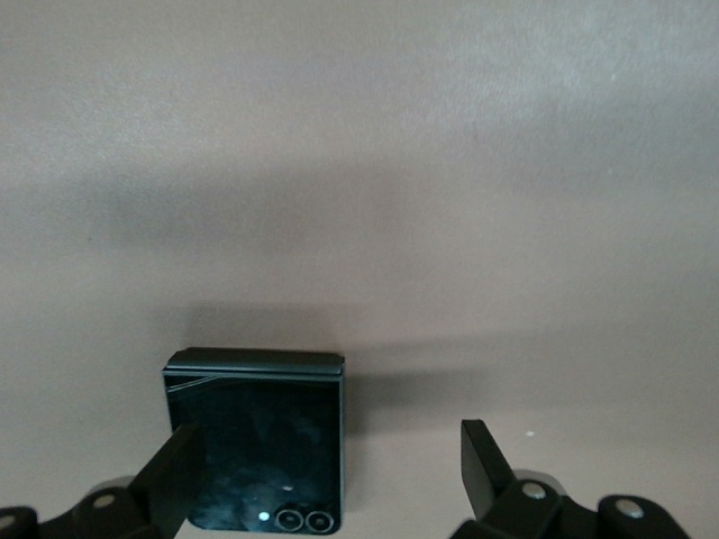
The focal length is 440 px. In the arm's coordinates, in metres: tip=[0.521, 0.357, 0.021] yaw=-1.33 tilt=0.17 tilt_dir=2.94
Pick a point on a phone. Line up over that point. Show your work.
Phone: at (267, 407)
Going straight down, the gripper lands at: (335, 421)
Error right in the image ≈ -0.025 m
Error up in the image ≈ 0.006 m
Image right, in the arm's axes = (cos(yaw), sin(yaw)) = (cos(-1.33), sin(-1.33)) = (0.238, -0.971)
Image up, in the arm's axes = (-sin(yaw), cos(yaw)) = (0.971, 0.238)
Move = error right · image right + error up · image up = -0.025 · (0.238, -0.971) + 0.006 · (0.971, 0.238) = (0.000, 0.026) m
Target = tip + move = (0.521, 0.357) + (0.000, 0.026) = (0.521, 0.383) m
Length of the move = √(0.000² + 0.026²) = 0.026 m
Already lined up (within 0.02 m)? 0.026 ≥ 0.02, so no
